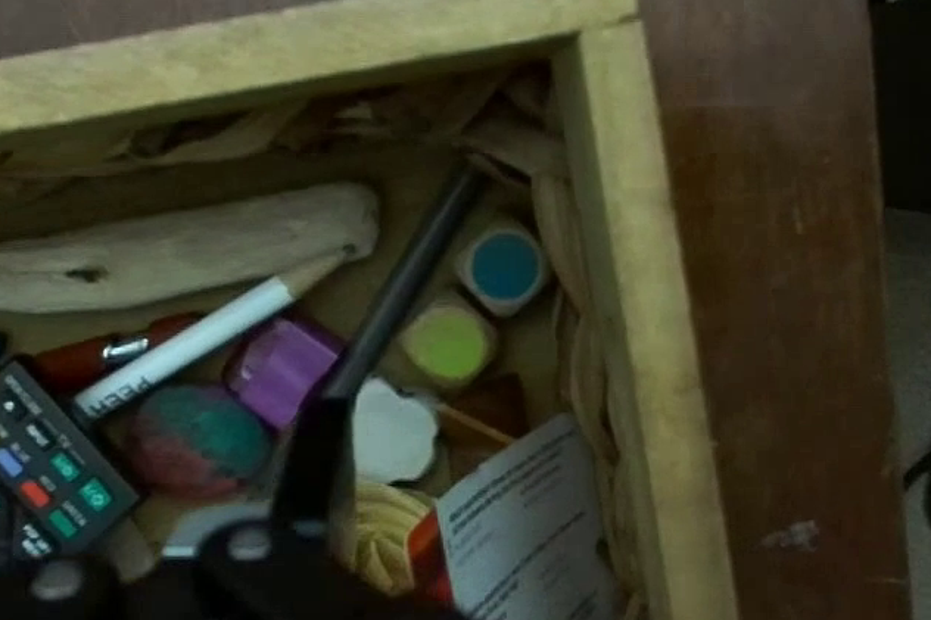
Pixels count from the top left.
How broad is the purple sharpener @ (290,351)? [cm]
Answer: About 2.0cm.
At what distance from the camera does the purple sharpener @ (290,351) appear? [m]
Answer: Somewhere near 0.273m.
